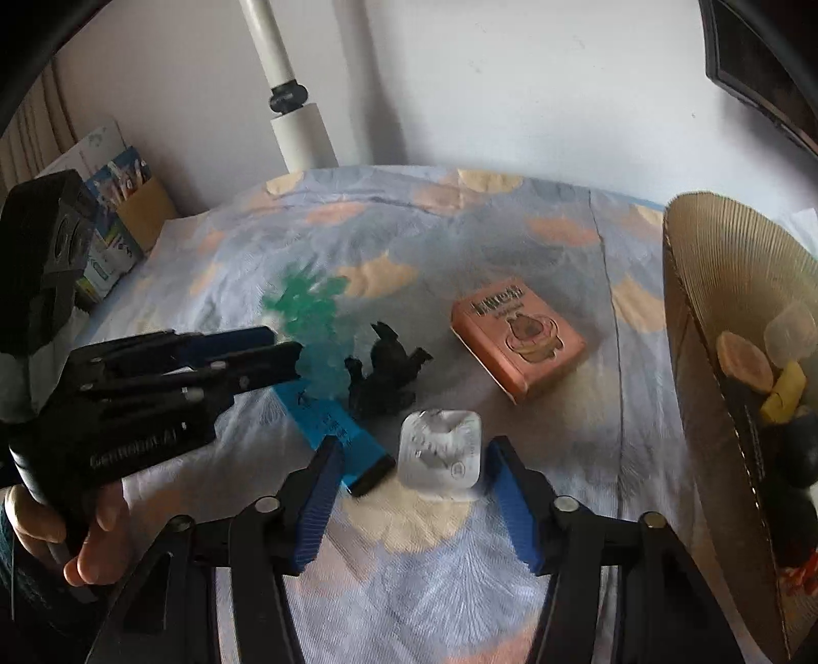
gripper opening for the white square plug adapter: 2.7 cm
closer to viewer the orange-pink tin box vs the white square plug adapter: the white square plug adapter
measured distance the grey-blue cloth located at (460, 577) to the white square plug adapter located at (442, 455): 5.3 cm
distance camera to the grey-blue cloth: 9.7 cm
